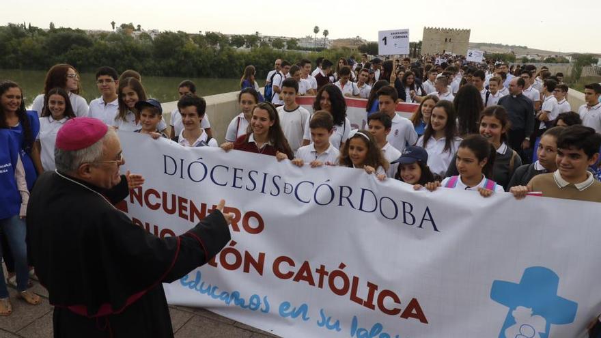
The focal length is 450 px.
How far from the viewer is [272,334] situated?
306 cm

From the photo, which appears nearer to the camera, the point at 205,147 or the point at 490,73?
the point at 205,147

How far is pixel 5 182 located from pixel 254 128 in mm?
1867

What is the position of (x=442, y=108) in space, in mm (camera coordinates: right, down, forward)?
(1304, -550, 4086)

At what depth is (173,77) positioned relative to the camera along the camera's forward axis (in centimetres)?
3956

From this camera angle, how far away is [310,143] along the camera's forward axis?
4820 mm

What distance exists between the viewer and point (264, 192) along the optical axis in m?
3.14

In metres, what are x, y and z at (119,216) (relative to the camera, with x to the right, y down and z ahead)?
(-0.74, 0.19, 1.82)

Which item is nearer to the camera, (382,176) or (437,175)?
(382,176)

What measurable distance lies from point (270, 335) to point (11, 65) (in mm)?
39537

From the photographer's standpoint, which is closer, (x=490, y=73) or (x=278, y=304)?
(x=278, y=304)

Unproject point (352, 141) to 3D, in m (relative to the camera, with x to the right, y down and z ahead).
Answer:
(0.39, -0.20, 3.33)

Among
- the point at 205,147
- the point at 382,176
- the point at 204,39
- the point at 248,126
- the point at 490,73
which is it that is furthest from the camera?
the point at 204,39

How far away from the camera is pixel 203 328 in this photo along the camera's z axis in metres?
3.12

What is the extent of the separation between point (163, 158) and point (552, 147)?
2840mm

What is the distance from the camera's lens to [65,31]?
128 ft

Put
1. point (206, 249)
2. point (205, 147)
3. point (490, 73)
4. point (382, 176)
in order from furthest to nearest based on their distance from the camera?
point (490, 73) > point (205, 147) > point (382, 176) > point (206, 249)

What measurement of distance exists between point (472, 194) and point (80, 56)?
129 ft

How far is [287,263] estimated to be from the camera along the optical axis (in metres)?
3.06

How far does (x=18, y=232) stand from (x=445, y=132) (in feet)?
11.9

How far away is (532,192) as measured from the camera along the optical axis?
98.2 inches

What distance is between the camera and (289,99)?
5301mm

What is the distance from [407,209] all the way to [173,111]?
3684 millimetres
